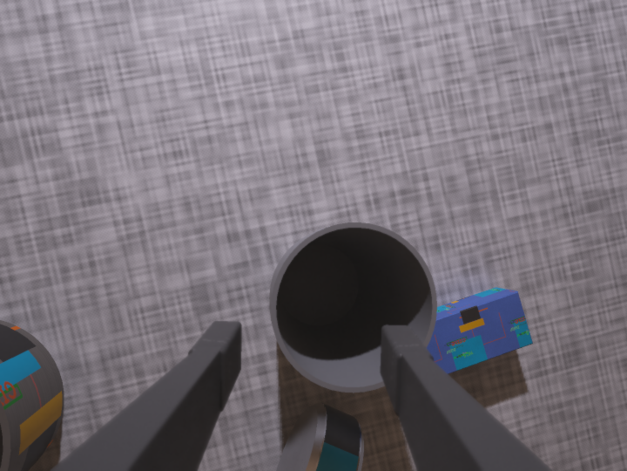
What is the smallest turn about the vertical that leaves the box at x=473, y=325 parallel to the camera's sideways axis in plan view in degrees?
17
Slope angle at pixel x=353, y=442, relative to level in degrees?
54
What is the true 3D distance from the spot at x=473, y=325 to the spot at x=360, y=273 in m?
0.09
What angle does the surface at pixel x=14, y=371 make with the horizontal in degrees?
90
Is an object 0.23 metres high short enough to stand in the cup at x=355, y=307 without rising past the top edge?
no
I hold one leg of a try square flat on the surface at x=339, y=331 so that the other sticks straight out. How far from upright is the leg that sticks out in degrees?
83
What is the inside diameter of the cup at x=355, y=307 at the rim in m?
0.08
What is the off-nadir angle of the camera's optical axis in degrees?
8
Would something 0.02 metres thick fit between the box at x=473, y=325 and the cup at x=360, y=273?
yes
